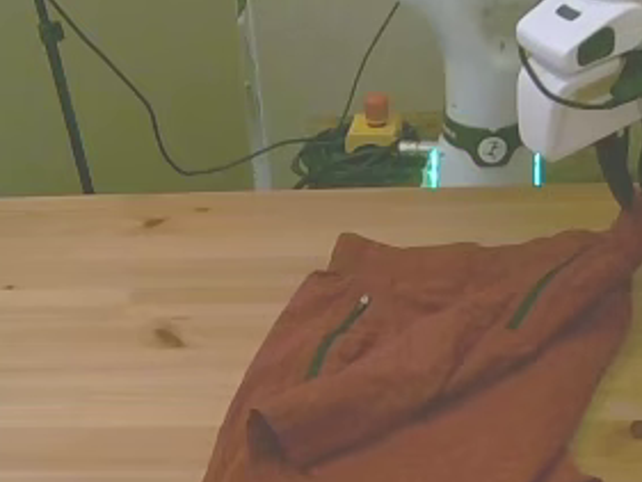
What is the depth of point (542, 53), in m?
0.64
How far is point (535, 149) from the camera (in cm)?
68.9
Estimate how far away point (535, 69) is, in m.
0.67
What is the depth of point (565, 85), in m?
0.65
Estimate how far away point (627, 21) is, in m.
0.63
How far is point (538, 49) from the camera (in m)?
0.65
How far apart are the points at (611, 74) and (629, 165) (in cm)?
9.9
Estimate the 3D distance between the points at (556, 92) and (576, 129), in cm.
4.9
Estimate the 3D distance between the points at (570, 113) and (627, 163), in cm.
9.7
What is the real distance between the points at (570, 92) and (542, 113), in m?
0.03
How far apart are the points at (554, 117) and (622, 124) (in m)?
0.08
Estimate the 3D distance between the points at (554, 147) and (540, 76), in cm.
5.7
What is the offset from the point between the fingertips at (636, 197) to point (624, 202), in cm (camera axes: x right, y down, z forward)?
-1.3, 0.5, -1.2
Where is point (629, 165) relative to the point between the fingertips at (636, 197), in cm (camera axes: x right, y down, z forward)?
-1.9, -2.4, -4.2
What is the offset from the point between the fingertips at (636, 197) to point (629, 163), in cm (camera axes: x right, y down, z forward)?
-1.9, -2.5, -4.4
